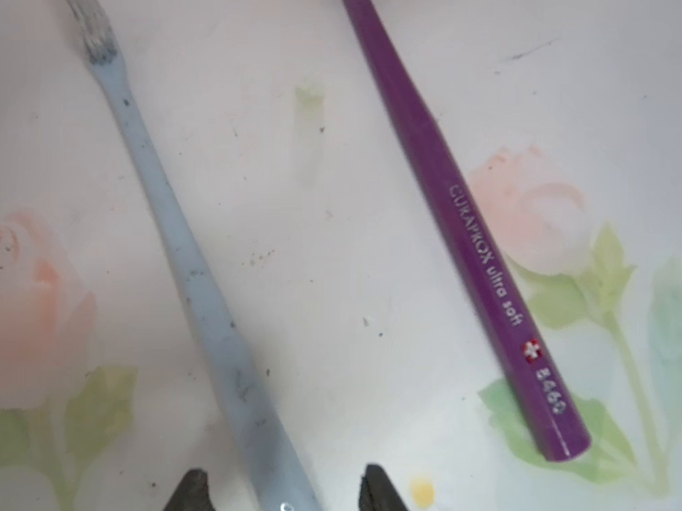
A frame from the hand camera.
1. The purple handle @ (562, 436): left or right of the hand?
right
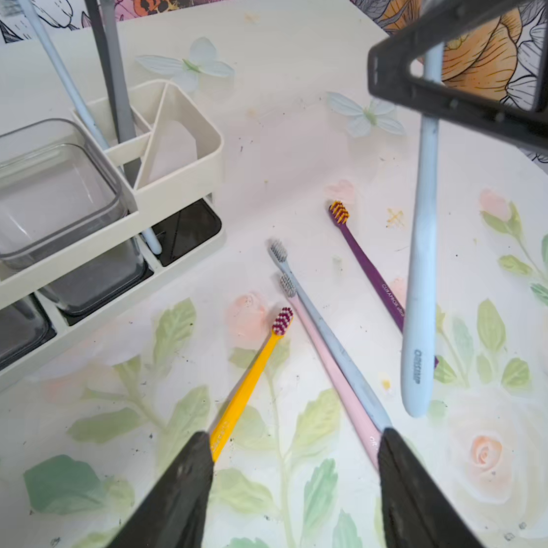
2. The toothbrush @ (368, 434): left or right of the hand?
right
